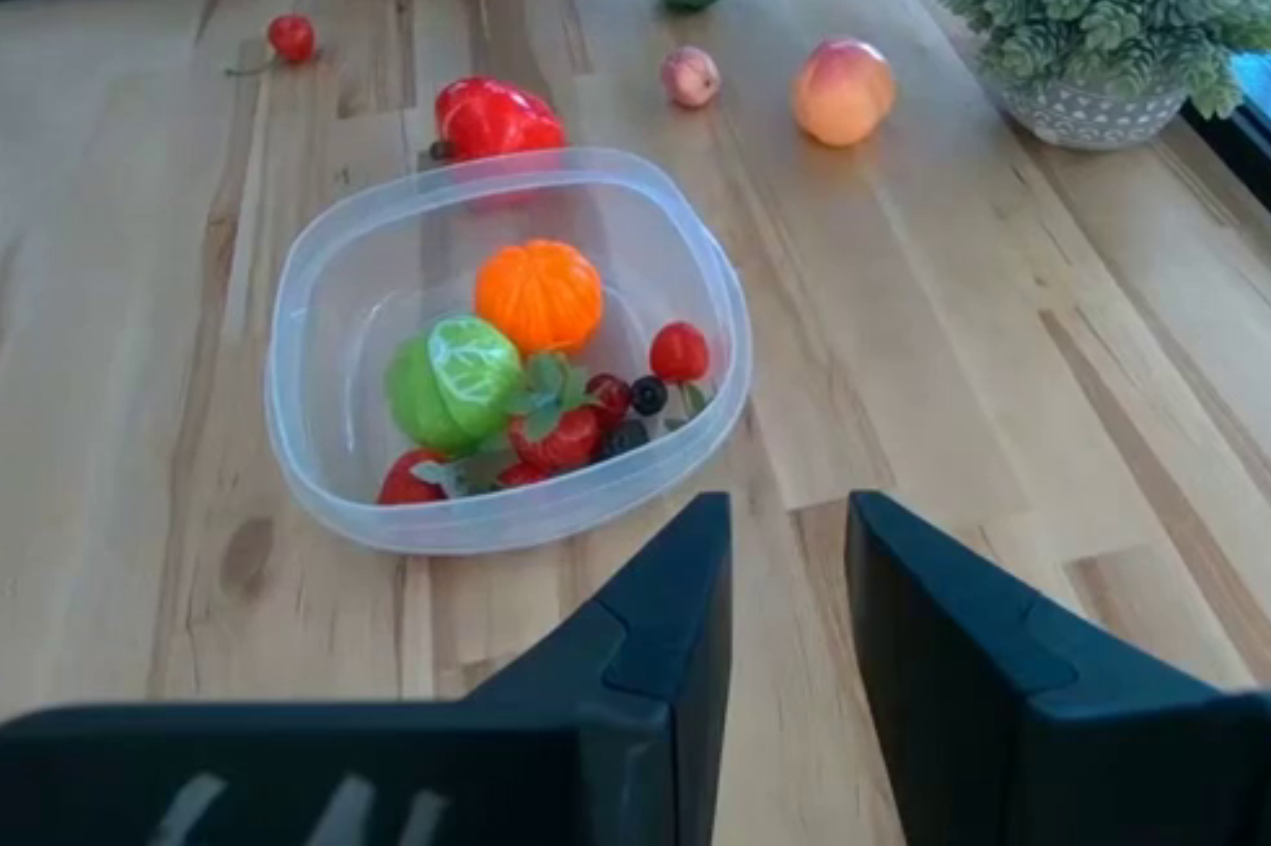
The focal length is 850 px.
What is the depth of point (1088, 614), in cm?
29.3
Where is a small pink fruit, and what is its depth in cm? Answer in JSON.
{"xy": [689, 73], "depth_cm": 45.3}
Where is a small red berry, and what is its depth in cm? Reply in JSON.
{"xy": [679, 342], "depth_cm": 33.3}
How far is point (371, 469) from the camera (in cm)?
32.7
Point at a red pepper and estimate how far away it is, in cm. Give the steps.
Position in the image: (493, 120)
Opposite edges: (436, 119), (557, 119)
Apparent span = 557 - 436 = 121 px
Physical span ≈ 5.6 cm
Depth = focal length * physical span / apparent span = 850 * 5.6 / 121 = 39.3 cm
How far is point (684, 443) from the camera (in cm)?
28.0
